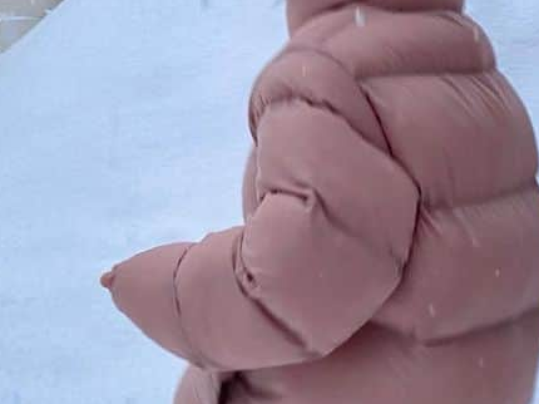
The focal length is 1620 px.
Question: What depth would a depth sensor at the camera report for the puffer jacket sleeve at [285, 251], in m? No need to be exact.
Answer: 1.4 m

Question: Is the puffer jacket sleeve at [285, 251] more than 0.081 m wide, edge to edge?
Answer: yes

